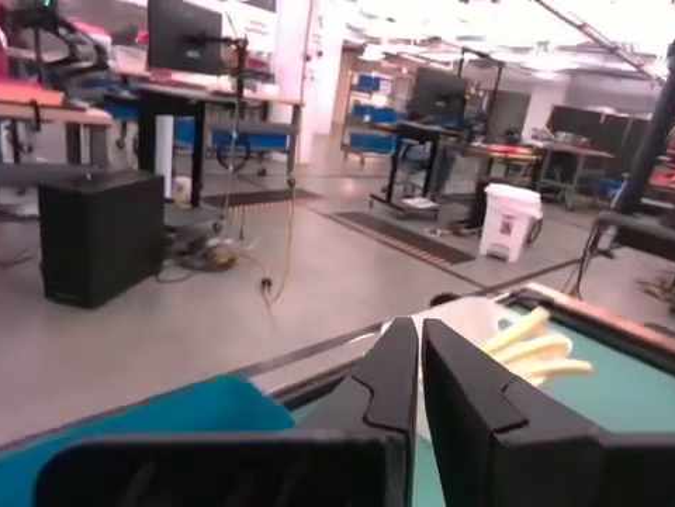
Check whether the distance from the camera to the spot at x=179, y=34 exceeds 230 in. nope
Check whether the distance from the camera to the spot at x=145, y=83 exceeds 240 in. nope
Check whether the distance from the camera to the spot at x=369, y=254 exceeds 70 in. yep
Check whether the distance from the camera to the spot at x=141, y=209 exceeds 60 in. yep
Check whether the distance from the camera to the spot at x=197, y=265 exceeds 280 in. nope
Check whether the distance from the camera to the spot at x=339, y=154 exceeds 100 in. yep
